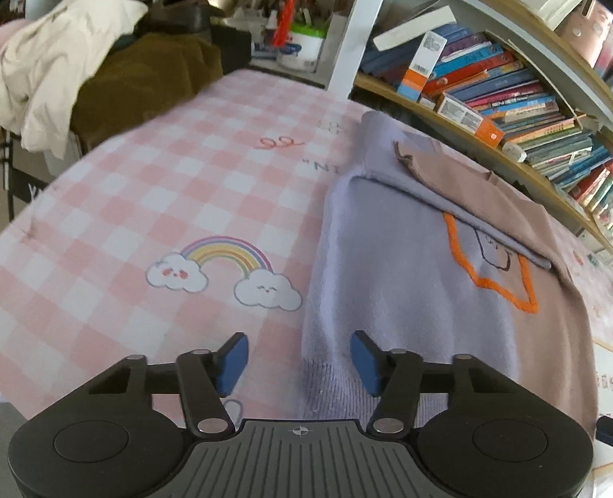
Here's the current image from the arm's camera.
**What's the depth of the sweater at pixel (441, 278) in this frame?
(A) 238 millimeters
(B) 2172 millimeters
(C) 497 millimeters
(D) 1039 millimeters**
(A)

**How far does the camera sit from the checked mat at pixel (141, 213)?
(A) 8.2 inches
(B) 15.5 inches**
(A)

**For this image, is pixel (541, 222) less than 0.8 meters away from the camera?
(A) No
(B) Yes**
(B)

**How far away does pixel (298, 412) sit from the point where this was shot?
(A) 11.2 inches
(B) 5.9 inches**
(B)

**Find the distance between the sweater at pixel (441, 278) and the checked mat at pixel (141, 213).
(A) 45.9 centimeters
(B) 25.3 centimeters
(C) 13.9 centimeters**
(B)

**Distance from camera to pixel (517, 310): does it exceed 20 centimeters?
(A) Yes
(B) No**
(A)

